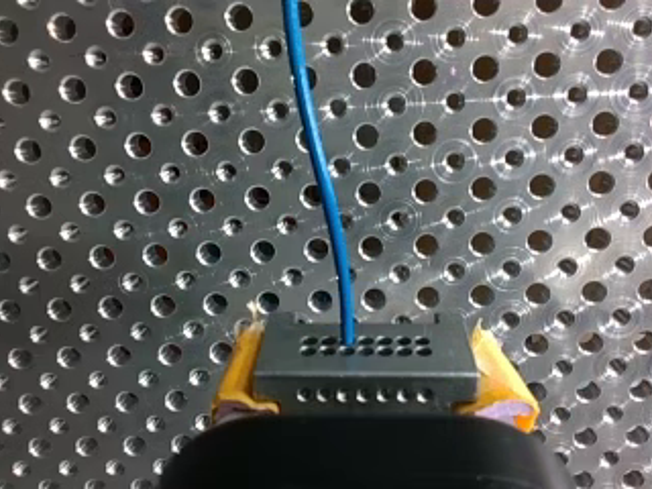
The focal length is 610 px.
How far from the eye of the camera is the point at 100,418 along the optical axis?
0.253m

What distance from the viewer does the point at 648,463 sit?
0.236 metres

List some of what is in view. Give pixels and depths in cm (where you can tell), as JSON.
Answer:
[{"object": "connector", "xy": [365, 367], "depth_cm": 11.1}, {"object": "blue cable", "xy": [329, 202]}]

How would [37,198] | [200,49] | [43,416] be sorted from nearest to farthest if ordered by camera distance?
[200,49] < [37,198] < [43,416]

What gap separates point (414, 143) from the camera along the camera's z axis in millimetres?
212

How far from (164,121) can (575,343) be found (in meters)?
0.171

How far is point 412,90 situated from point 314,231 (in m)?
0.060

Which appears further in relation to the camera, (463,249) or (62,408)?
(62,408)

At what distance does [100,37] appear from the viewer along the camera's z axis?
8.37 inches

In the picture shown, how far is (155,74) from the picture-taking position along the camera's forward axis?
214 mm

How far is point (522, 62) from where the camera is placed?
7.96 inches

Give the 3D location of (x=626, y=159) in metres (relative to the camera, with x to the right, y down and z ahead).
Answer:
(0.103, -0.029, 0.207)

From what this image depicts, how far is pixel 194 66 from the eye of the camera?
212mm

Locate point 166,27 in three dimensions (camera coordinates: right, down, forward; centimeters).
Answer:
(-5.3, -7.2, 21.0)

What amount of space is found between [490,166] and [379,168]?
0.038 meters

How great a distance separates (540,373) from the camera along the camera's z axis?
230 mm

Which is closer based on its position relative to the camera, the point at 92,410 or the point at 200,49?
the point at 200,49

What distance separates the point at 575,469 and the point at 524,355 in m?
0.055
